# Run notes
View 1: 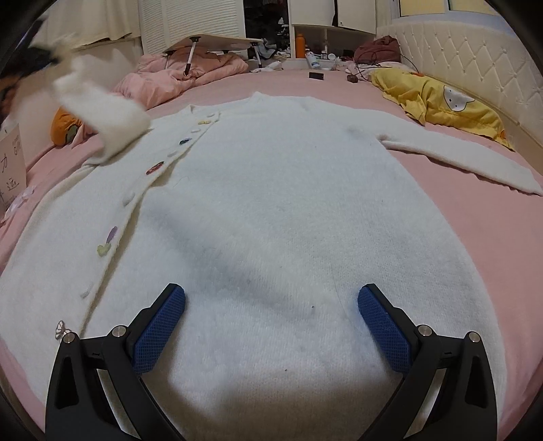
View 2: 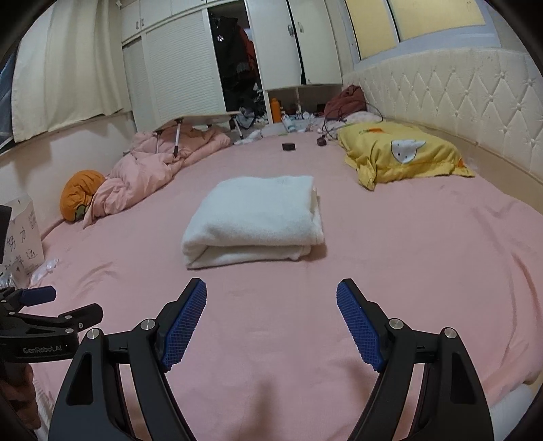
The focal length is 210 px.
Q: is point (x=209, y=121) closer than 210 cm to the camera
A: yes
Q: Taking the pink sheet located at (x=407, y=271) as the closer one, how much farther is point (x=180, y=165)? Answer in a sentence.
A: The camera's distance to point (x=180, y=165) is greater than its distance to the pink sheet located at (x=407, y=271) by 85.1 cm.
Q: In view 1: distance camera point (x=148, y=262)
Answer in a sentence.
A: Point (x=148, y=262) appears at a camera distance of 11.5 cm.
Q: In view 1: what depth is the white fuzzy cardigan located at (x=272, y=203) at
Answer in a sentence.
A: The camera is separated from the white fuzzy cardigan located at (x=272, y=203) by 14.6 cm.
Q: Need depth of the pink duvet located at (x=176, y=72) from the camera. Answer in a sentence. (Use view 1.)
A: Looking through the camera, the pink duvet located at (x=176, y=72) is about 69.1 cm away.
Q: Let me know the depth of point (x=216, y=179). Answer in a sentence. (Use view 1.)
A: Along the camera's viewing axis, point (x=216, y=179) is 17.1 cm out.
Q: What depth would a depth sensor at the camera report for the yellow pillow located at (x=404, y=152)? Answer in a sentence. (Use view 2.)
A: The distance from the camera to the yellow pillow located at (x=404, y=152) is 46.1 cm.
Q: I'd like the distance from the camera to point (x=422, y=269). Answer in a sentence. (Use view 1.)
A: Looking through the camera, point (x=422, y=269) is about 9.5 cm away.
